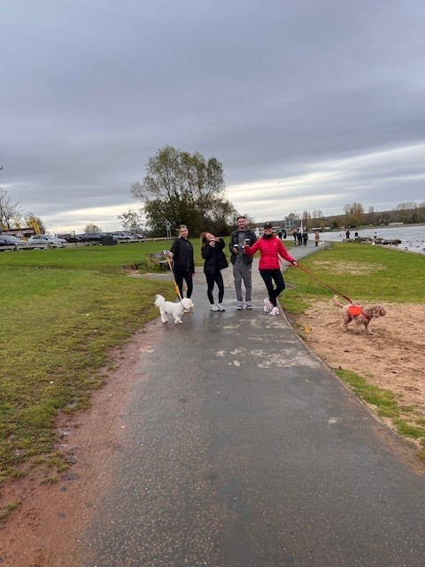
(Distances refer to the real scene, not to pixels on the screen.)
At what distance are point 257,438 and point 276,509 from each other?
3.02 feet

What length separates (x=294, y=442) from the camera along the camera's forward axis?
346 cm

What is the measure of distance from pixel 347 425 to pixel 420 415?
87 cm

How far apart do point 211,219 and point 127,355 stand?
61901mm

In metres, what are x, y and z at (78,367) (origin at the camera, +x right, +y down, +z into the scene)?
(-1.88, 1.17, 5.39)

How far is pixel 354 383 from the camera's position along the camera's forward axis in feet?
15.8

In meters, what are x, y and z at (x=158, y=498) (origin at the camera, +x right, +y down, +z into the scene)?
(-0.39, 1.56, 2.80)

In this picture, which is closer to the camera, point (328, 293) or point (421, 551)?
point (421, 551)

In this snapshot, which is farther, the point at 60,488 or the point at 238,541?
the point at 60,488

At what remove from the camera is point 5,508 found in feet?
9.00

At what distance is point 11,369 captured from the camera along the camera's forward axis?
5.06m

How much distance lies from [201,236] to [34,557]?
7.59 metres

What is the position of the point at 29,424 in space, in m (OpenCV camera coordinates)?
(-1.80, 1.39, 3.78)

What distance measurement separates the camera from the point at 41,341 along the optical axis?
20.9ft

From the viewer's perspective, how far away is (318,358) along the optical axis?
5.72m

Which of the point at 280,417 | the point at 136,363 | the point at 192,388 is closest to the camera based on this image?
the point at 280,417

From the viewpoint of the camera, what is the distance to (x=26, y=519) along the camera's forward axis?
267 cm

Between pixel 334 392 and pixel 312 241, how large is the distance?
52.3 meters

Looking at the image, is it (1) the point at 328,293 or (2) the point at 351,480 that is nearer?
(2) the point at 351,480

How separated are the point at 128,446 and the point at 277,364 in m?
2.66

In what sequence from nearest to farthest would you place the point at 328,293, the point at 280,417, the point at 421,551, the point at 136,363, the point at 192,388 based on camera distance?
the point at 421,551 < the point at 280,417 < the point at 192,388 < the point at 136,363 < the point at 328,293

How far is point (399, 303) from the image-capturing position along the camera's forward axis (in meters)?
10.9

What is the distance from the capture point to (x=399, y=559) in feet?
7.36
